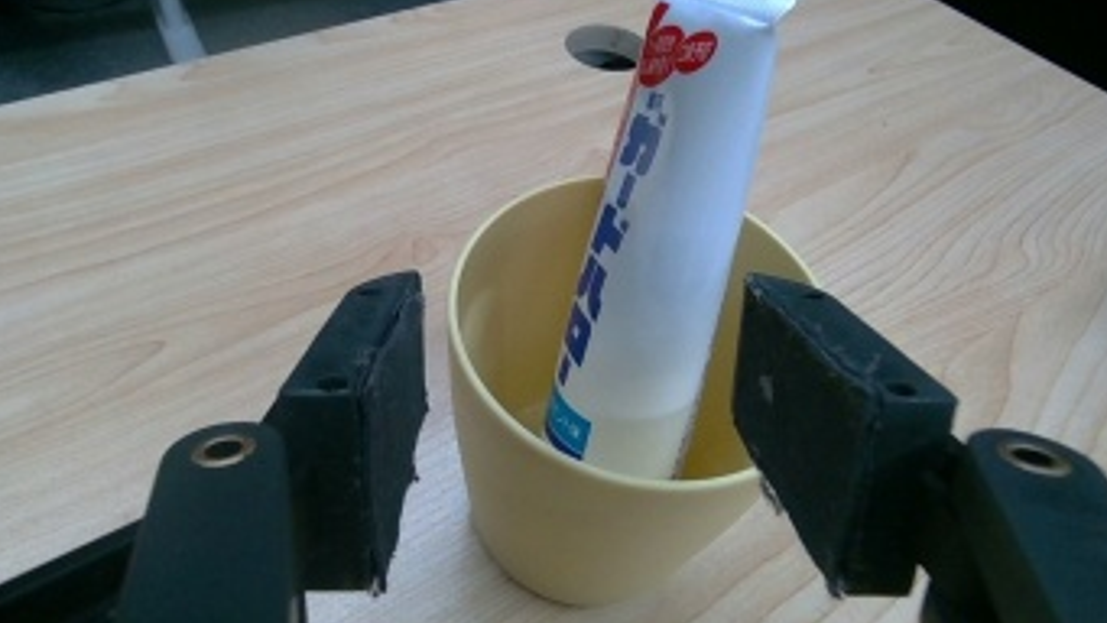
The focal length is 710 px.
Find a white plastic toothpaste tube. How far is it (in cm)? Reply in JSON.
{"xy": [667, 225], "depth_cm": 14.3}
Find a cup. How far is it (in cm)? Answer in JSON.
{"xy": [585, 530], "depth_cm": 15.0}
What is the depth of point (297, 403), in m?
0.072
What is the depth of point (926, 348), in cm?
28.1
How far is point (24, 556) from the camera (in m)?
0.205
